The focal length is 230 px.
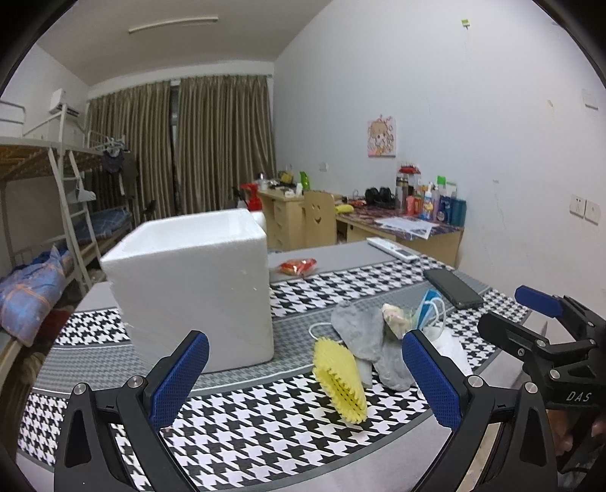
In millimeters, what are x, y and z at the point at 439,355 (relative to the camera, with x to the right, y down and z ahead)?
(57, 39, 81)

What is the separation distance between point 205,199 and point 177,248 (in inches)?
147.80

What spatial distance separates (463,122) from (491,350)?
1236 mm

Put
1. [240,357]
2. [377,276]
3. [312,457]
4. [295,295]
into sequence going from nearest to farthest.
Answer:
[312,457], [240,357], [295,295], [377,276]

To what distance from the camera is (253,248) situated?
0.701 feet

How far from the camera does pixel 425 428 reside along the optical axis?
0.169 m

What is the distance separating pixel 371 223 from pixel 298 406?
894 millimetres

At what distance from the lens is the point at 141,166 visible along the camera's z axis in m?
2.777

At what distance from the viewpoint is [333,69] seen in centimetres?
173.4

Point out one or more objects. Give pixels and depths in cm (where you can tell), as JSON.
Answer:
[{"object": "yellow foam net", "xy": [341, 380]}, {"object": "red snack packet", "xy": [297, 266], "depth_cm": 50.4}, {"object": "black phone", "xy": [453, 288], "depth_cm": 41.4}, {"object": "blue face mask", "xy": [428, 309], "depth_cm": 24.6}, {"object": "white foam box", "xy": [193, 288], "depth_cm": 20.4}, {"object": "grey sock", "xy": [369, 343], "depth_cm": 26.1}]

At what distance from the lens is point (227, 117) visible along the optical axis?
311.0 centimetres

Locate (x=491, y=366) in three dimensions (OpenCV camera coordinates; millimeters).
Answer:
(260, 144, 225)

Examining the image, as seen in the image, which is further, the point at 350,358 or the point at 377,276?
the point at 377,276

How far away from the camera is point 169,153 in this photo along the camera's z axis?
294.0 centimetres

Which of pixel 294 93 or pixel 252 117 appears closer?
pixel 294 93

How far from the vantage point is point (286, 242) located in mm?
2067

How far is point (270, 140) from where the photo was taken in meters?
3.548

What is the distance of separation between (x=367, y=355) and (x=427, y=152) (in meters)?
1.380
